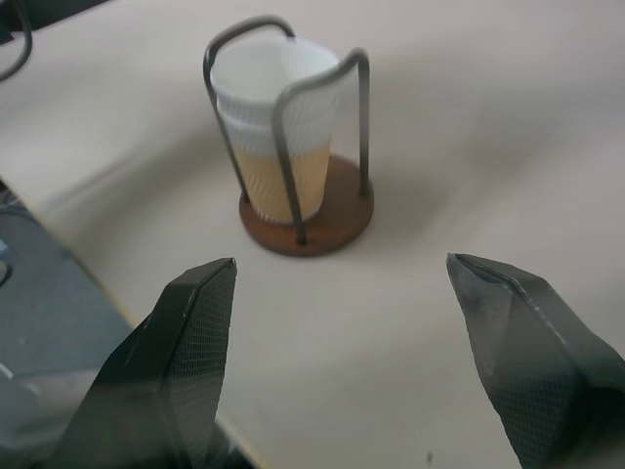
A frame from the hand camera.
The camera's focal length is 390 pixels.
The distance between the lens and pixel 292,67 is 230 millimeters.
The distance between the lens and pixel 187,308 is 70 millimeters.
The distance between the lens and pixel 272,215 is 281 millimeters.
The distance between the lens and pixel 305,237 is 274 millimeters.
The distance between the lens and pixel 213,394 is 79 millimeters.
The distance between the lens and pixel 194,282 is 78 millimeters.
